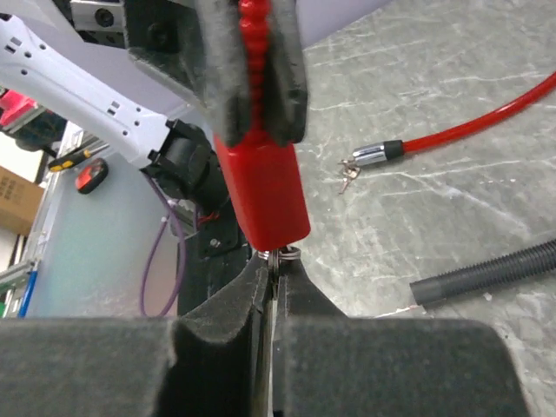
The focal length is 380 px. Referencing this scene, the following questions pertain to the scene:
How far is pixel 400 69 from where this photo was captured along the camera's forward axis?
539 millimetres

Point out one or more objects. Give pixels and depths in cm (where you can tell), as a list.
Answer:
- red lock (264, 192): 9.2 cm
- key (274, 254)

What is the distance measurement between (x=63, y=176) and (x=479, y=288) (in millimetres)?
929

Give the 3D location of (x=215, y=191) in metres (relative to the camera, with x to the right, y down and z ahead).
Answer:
(-0.091, -0.025, 0.552)

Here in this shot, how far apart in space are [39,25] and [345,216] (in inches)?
23.89

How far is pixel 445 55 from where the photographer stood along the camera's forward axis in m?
0.509

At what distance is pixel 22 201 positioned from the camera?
2596 mm

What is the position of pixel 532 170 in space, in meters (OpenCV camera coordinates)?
(0.264, -0.039, 0.377)

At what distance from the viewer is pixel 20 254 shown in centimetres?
263.0

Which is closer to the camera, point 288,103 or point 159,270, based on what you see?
point 288,103

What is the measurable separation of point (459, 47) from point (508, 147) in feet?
0.604

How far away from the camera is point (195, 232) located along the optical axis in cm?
58.9

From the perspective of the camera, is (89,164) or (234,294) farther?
(89,164)

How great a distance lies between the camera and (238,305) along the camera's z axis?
8.7 cm

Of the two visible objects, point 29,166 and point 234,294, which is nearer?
point 234,294

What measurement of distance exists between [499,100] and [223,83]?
0.466 meters

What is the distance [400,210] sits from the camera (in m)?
0.433

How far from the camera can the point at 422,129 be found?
1.542ft
